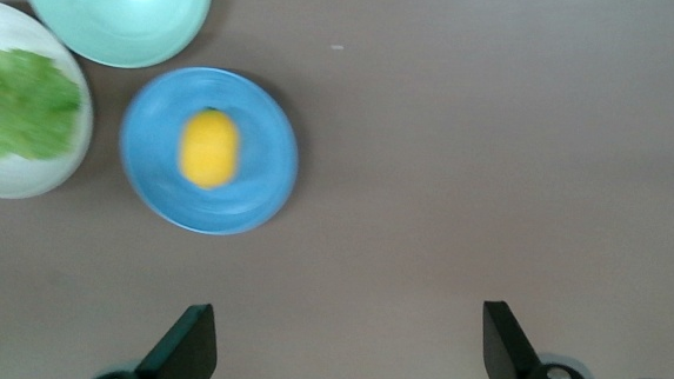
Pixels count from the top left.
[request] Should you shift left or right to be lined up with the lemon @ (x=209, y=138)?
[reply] Should be left.
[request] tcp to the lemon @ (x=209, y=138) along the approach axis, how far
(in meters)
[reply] That'd be 0.324 m.
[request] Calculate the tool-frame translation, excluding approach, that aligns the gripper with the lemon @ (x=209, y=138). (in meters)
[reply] Move 0.165 m to the left and 0.030 m up.
